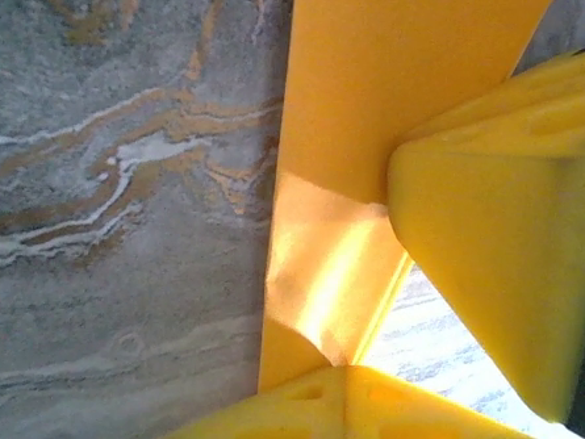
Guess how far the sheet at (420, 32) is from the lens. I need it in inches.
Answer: 2.9 inches
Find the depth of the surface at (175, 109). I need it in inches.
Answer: 2.6 inches
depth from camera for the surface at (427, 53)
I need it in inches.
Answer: 3.0 inches
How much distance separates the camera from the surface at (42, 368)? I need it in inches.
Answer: 2.7 inches
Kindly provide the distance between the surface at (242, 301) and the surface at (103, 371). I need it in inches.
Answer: 0.8 inches
